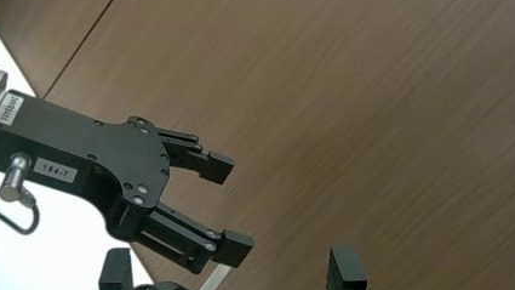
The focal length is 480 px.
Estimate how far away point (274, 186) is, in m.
0.522
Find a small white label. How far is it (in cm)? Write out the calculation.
Location: (66, 174)
Endpoints: (35, 164), (75, 177)
Size in pixels = sqrt((75 - 35)^2 + (177 - 164)^2) = 42 px
True size: about 2.1 cm
Depth = focal length * true size / size in pixels = 480 * 2.1 / 42 = 24.0 cm
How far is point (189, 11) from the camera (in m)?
0.628
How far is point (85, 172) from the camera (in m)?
0.248
